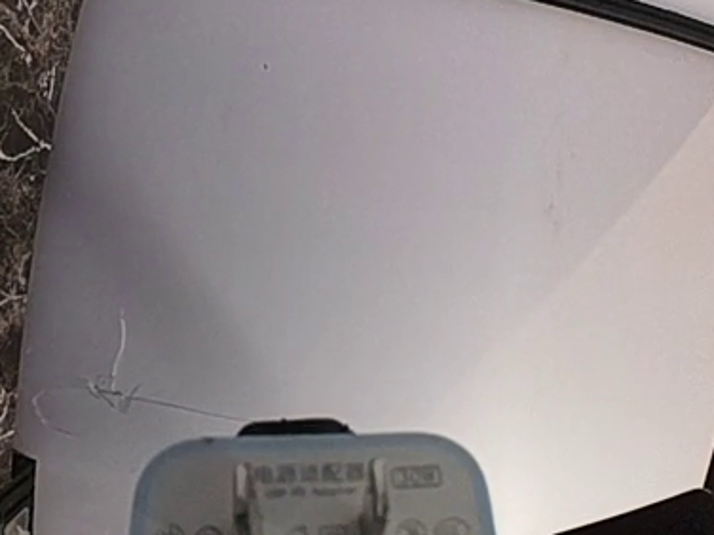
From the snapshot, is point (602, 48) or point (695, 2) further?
point (602, 48)

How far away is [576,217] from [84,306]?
634 mm

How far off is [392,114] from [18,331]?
0.52 metres

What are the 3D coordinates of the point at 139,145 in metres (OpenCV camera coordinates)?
(-0.266, -0.149, 0.759)

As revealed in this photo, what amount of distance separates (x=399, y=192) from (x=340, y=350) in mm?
205

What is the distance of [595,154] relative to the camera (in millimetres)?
812

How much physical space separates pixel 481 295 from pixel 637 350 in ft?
0.79

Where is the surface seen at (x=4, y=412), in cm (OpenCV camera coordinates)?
(-39.9, 17.2, 65.8)

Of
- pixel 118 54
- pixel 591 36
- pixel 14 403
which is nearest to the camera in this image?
pixel 14 403

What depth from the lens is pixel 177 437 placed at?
779 millimetres

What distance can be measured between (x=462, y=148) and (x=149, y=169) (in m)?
0.39

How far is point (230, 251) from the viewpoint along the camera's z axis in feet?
2.54

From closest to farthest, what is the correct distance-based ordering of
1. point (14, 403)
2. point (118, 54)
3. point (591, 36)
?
1. point (14, 403)
2. point (118, 54)
3. point (591, 36)

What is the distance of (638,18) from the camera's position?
79.4 centimetres

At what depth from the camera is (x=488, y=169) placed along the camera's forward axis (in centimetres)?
80.0

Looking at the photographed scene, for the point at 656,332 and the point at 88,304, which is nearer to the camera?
the point at 88,304

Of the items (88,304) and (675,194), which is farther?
(675,194)

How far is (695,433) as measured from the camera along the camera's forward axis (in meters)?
0.84

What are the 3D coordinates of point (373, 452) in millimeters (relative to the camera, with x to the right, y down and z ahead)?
(2, 22, 75)

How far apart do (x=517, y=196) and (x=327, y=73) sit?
28.3cm

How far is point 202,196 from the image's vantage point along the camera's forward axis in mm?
769

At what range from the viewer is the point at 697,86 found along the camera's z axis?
822mm

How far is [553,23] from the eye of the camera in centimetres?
80.2
